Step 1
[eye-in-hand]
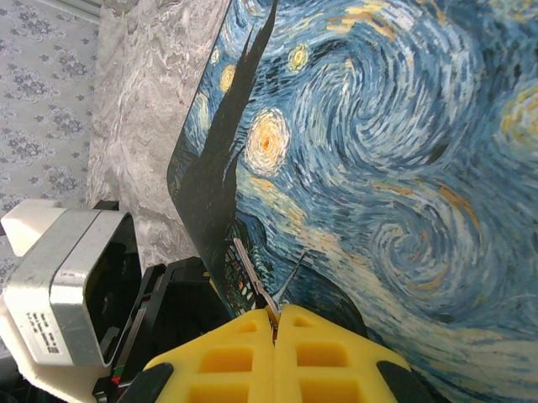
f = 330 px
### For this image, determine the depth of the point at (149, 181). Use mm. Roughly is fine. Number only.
377

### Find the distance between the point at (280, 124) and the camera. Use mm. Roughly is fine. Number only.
108

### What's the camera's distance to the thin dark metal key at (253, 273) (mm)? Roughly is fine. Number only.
109

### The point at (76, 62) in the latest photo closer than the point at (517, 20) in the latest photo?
No

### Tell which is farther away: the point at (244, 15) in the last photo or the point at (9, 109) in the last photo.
point at (9, 109) in the last photo

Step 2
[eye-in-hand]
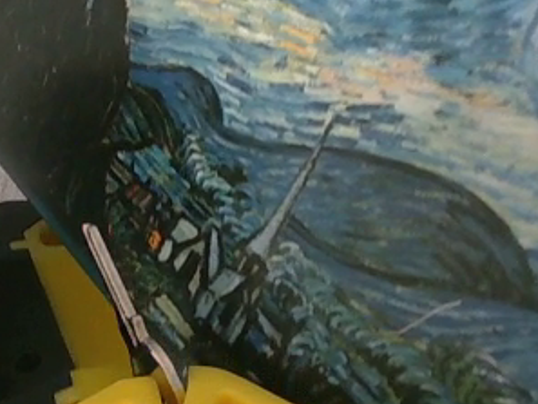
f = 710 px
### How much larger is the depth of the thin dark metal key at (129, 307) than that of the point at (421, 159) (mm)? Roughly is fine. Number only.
26

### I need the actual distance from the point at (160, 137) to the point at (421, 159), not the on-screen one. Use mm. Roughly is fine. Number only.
41

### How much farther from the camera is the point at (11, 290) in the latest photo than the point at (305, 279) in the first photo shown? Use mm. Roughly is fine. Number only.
38

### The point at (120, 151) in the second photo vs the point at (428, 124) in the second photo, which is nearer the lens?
point at (428, 124) in the second photo

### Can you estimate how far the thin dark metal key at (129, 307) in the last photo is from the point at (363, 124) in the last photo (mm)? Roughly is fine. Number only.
48

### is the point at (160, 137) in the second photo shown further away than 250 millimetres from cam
No

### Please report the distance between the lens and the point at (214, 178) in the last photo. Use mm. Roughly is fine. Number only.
102

